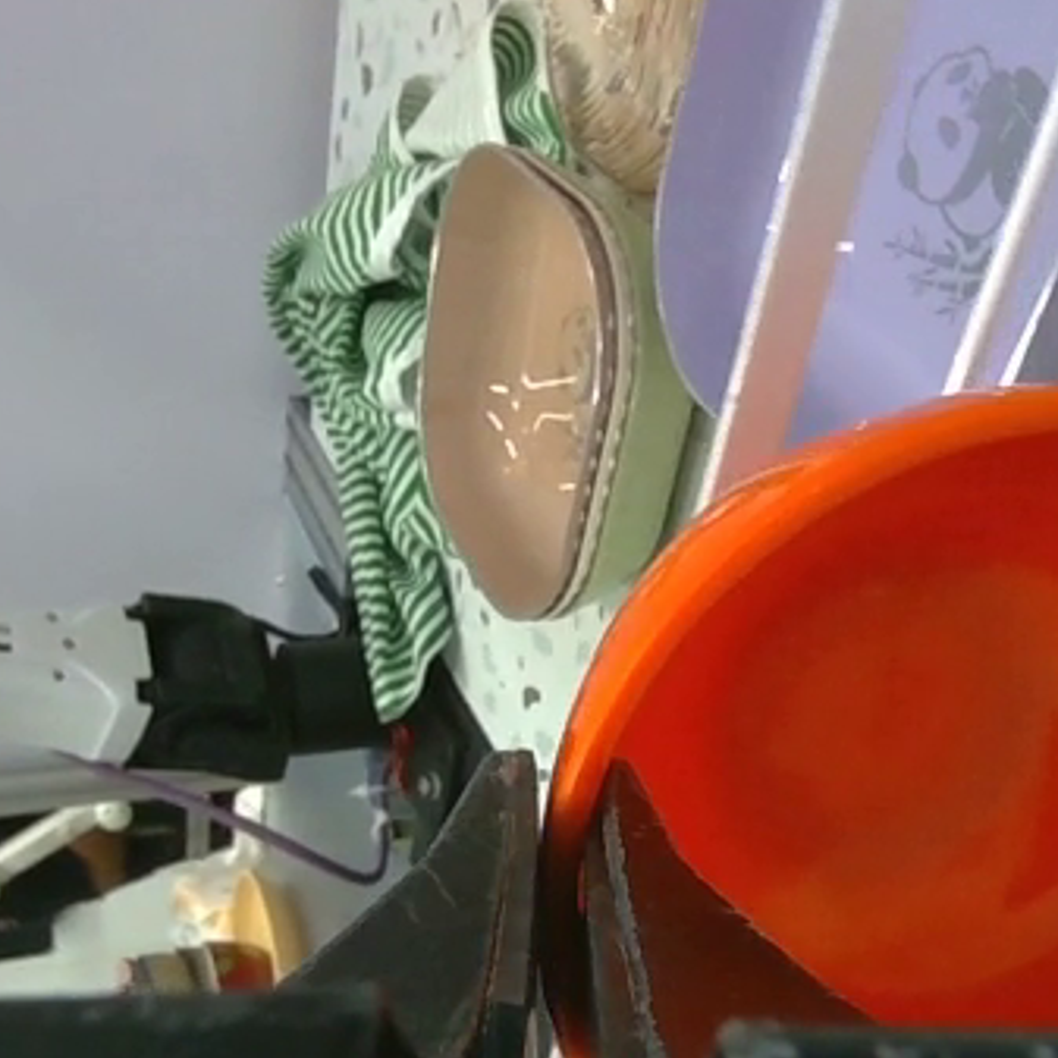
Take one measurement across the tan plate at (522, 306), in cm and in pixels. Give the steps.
Actual span ≈ 14.7 cm
Edges: (492, 602), (536, 174)
Span in the image = √((536 − 492)² + (602 − 174)²) = 430 px
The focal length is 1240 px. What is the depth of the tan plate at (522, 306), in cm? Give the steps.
Depth = focal length × actual span / span in the image = 1240 × 14.7 / 430 = 42.4 cm
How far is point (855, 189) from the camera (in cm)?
15.0
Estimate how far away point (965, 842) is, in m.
0.178
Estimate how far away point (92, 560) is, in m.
0.897
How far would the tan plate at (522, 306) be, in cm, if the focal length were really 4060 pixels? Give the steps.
Depth = focal length × actual span / span in the image = 4060 × 14.7 / 430 = 138.8 cm
